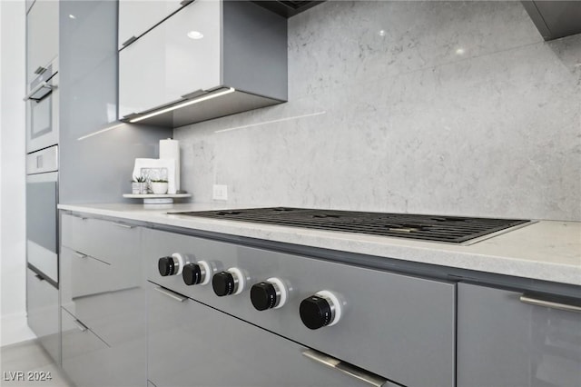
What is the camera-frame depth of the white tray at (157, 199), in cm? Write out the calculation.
Edges: (123, 197), (191, 196)
Real size across the view ≈ 38.8 cm
Size in pixels = √((191 - 123)² + (197 - 196)²) = 68 px
Focal length ≈ 380 px
Depth = focal length · real size / size in pixels = 380 · 38.8 / 68 = 216.8 cm
